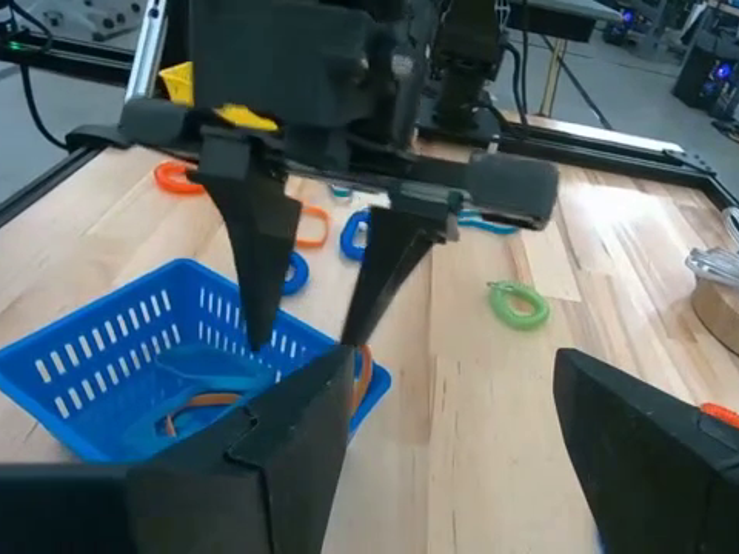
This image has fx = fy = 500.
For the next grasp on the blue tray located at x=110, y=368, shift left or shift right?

Left

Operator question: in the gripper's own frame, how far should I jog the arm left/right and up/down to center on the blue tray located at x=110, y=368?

Left 181 mm / down 87 mm

